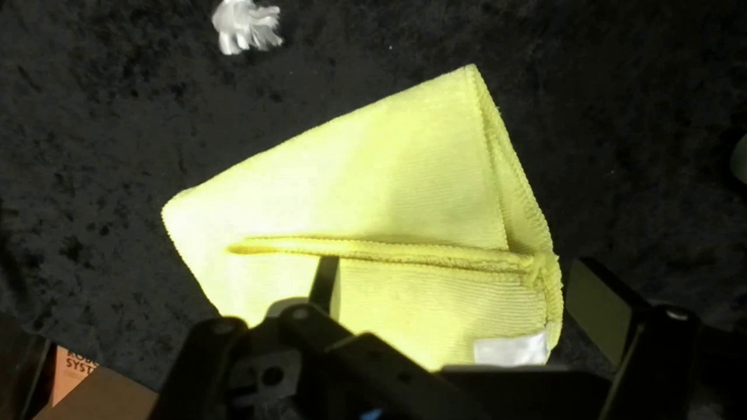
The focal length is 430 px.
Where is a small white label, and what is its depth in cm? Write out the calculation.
Location: (510, 350)
Edge pixels: (473, 356), (547, 346)
Span in the image = √((547 − 473)² + (356 − 346)²) = 75 px
True span ≈ 3.5 cm
Depth = focal length × true span / span in the image = 430 × 3.5 / 75 = 20.1 cm
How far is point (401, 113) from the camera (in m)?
0.19
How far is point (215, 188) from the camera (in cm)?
20.8
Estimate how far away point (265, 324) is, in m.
0.12
